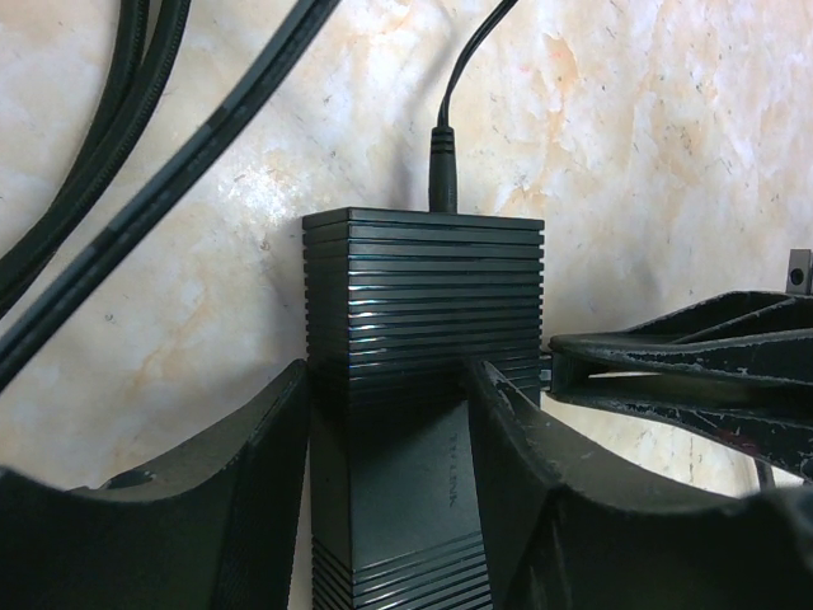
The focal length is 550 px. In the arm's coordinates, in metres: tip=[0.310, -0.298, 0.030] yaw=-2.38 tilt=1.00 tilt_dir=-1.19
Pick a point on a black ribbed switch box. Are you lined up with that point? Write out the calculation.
Black ribbed switch box: pixel (424, 280)
Where the gripper would land if lowered vertically: (391, 376)
Gap right in the picture ≈ 0.002 m
Gap up in the picture ≈ 0.026 m
Picture right, in the arm's axes = (cos(yaw), sin(yaw)) = (cos(-2.38), sin(-2.38)) = (-0.724, -0.690)
Picture up, in the arm's axes = (-sin(yaw), cos(yaw)) = (0.690, -0.724)
Move = gap right · picture right + gap up · picture up = 0.002 · (-0.724, -0.690) + 0.026 · (0.690, -0.724) = (0.016, -0.020) m
Target = tip + move = (0.310, -0.298) + (0.016, -0.020) = (0.326, -0.318) m
Length of the move = √(0.016² + (-0.020)²) = 0.026 m
Lined up (within 0.02 m)? 0.026 ≥ 0.02, so no
